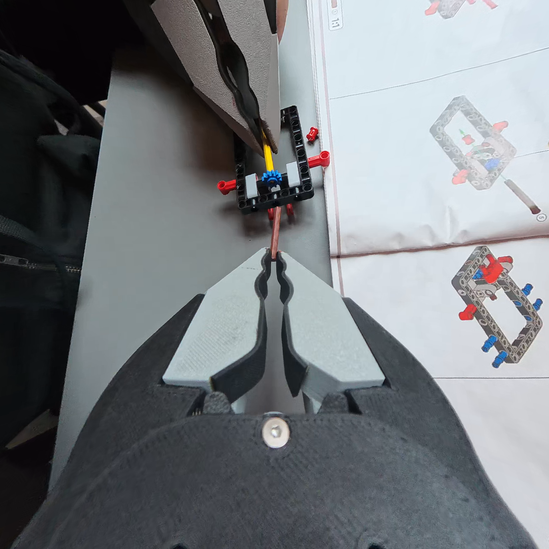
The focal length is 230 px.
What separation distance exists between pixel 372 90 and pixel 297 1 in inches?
4.63

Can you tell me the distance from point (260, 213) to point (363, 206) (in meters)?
0.08

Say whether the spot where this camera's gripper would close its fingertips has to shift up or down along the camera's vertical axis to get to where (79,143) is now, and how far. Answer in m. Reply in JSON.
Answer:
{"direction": "up", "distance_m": 0.114}

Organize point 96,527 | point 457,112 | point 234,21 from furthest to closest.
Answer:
point 457,112, point 234,21, point 96,527

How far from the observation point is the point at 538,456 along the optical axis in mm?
132

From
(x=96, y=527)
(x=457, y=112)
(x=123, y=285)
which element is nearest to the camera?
(x=96, y=527)

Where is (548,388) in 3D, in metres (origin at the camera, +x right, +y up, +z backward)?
(0.159, -0.066, -0.134)

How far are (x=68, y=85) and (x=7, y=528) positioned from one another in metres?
0.51

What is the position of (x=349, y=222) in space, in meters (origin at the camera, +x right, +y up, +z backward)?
(0.053, 0.037, -0.162)

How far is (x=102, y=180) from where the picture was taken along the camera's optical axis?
23.7 centimetres

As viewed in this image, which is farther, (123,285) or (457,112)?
(123,285)

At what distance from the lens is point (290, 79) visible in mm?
199

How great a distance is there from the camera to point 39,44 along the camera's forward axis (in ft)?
0.77

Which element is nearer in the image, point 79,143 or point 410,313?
point 410,313

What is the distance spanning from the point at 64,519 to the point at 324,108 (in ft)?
0.79

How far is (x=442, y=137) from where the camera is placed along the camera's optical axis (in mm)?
161

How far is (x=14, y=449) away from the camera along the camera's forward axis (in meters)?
0.30

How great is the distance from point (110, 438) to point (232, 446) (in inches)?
1.13

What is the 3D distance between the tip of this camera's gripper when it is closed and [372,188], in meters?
0.09

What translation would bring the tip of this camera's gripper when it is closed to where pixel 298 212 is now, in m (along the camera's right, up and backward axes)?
(0.020, 0.036, -0.032)

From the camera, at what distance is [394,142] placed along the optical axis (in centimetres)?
16.8

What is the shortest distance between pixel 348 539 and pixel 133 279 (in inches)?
9.17

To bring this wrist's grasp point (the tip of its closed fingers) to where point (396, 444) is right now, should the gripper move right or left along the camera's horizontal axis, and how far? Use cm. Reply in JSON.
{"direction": "right", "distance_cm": 2.6}

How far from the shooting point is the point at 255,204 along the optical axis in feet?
0.55

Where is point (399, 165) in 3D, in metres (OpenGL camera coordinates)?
(0.089, 0.077, -0.164)

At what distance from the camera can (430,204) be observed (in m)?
0.15

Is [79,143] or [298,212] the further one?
[79,143]
